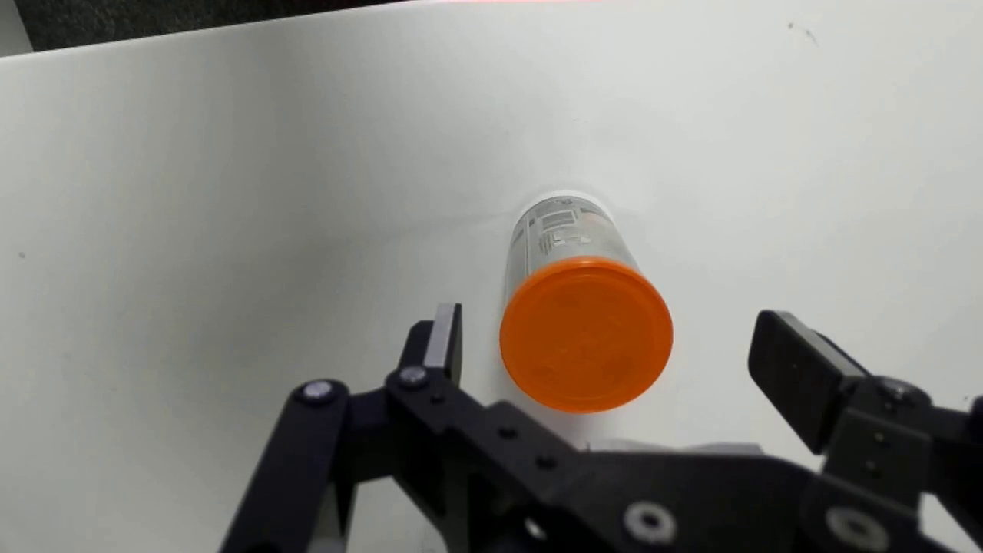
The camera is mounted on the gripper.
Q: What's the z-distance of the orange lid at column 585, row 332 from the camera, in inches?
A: 9.3in or so.
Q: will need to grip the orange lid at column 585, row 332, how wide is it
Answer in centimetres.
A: Around 7.7cm, I'd say.
